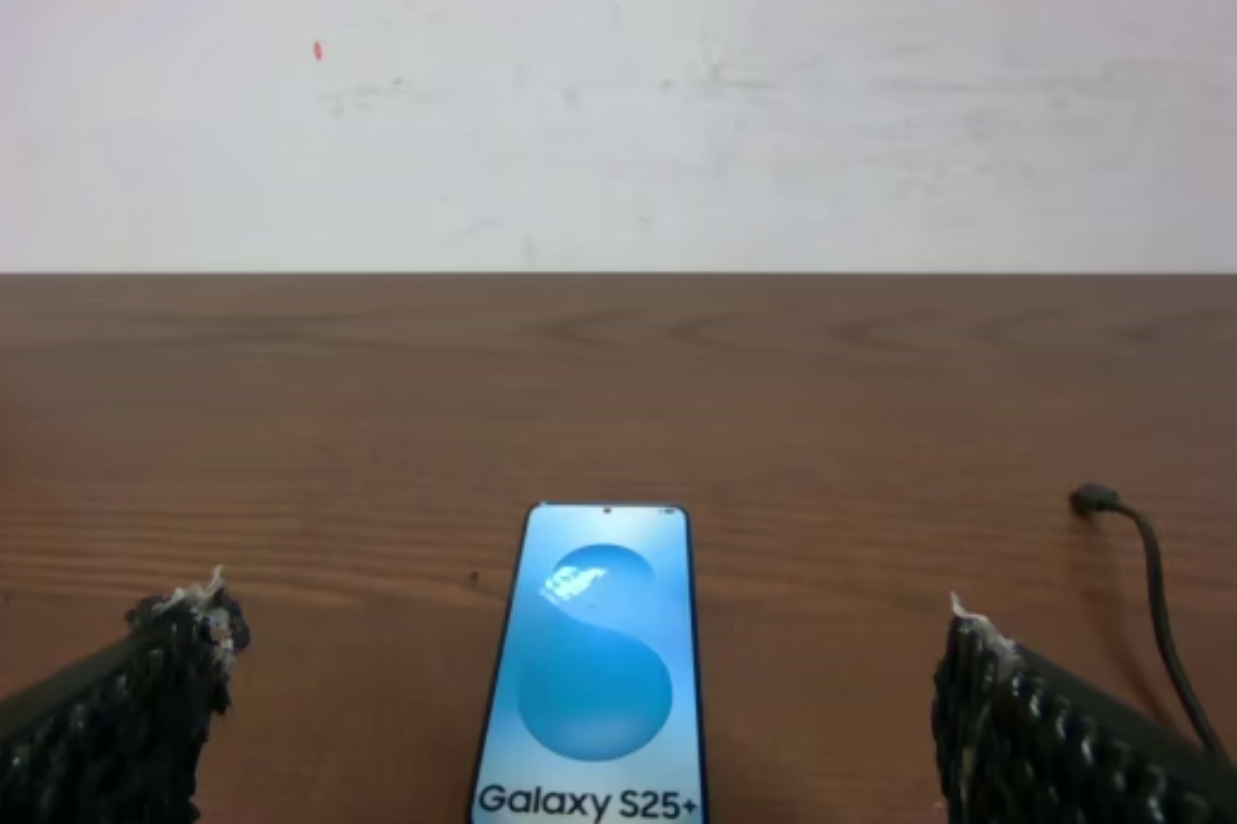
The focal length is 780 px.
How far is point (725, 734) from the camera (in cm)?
27.4
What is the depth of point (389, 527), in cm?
36.9
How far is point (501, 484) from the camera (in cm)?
39.6
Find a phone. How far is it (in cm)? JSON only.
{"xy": [589, 756], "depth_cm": 25.7}
